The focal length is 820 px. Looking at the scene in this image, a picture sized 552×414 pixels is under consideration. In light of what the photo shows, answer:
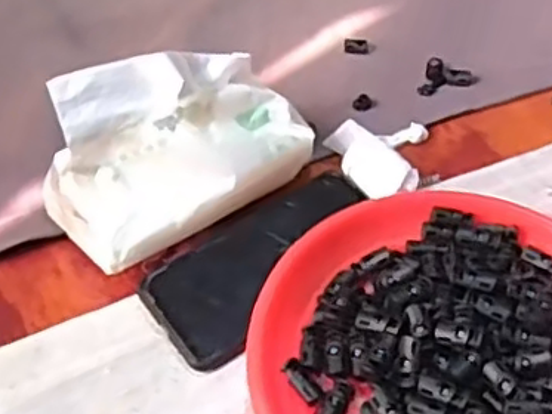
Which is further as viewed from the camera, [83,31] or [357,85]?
[83,31]

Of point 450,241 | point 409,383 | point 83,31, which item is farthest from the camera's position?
point 83,31

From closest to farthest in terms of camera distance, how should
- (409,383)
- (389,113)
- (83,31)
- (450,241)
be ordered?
(409,383), (450,241), (389,113), (83,31)

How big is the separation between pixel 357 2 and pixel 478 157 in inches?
8.69

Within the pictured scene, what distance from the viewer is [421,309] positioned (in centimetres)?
47.9

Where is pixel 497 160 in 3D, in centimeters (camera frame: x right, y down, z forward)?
(16.2, -3.4, 59.5)

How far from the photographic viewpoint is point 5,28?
0.706m

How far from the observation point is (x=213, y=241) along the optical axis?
545mm

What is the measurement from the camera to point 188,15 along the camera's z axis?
737 millimetres

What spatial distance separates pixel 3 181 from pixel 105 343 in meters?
0.190

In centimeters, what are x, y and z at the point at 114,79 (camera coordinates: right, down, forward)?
(-10.3, -8.2, 52.5)

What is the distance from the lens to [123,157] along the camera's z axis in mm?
519

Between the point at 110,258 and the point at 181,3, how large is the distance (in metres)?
0.323

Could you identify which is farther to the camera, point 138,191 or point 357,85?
point 357,85

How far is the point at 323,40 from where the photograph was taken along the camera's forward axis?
0.699 meters

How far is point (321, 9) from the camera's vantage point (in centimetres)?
73.4

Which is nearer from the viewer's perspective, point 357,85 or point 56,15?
point 357,85

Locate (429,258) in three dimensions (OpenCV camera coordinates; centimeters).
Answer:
(9.5, 3.1, 51.1)

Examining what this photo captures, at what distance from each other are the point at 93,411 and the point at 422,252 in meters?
0.214

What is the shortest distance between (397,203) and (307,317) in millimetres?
98

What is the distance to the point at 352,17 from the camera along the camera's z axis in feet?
2.374

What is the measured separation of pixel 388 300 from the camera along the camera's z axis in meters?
0.490

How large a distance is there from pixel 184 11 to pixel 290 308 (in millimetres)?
356
